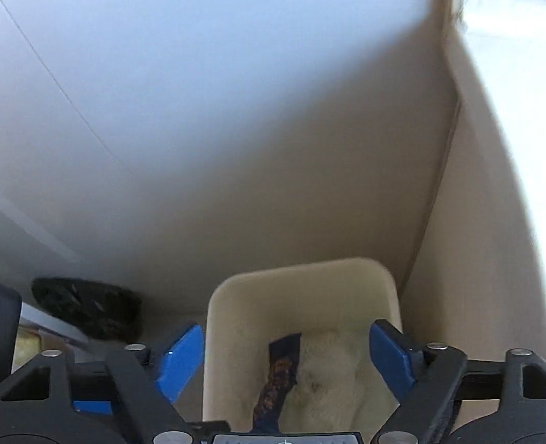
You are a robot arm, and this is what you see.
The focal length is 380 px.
### I'd like to know how much farther the surface at (287,310) is than the surface at (276,114) from where the camera is. Give it in cm.
18

### I'd like to know how much farther the surface at (265,306) is than the surface at (375,1) from where the camera is. Give it in cm.
26

### Distance from the surface at (375,1) to the surface at (86,141) (cm)?
28

### Need depth of the surface at (86,141) from the camera. Give it in cm.
34

### Camera distance of the surface at (43,142) (cm)?
34

### Camera-to-surface at (127,104) range (cm)?
30

### how far is the surface at (276,114) from the surface at (287,310) in real life
Give it in cm.
27

### Length of the straight line joining the surface at (127,104) and the surface at (43,142) (cm)?
12

